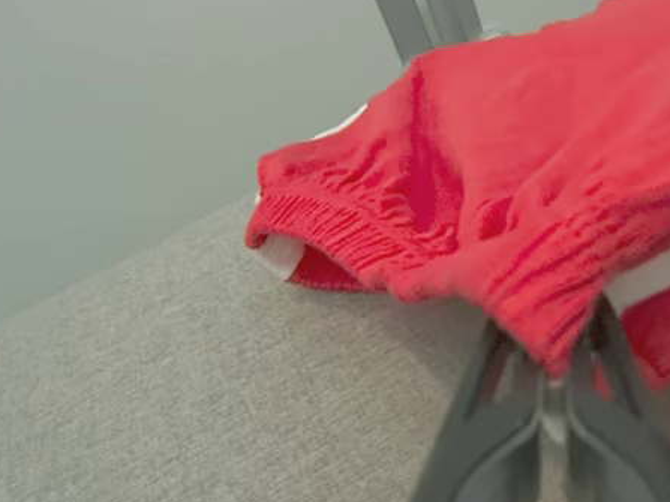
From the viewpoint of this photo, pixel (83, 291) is 0.36 metres away.
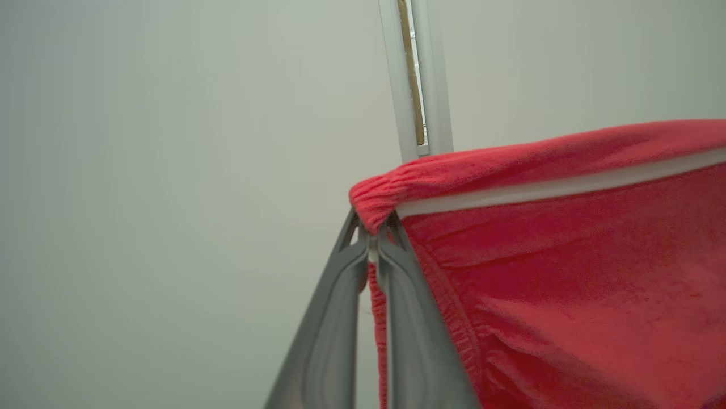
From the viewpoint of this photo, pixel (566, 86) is 0.48 metres away.
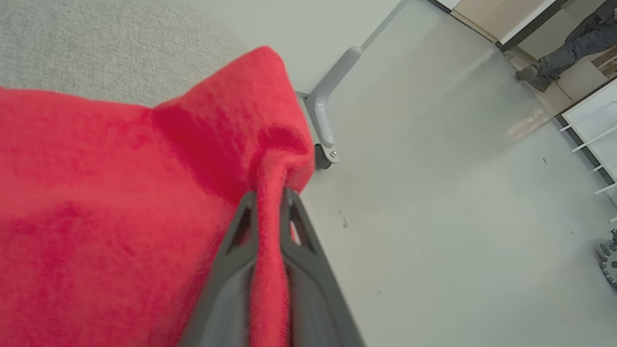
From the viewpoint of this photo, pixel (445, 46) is 2.68 metres away.
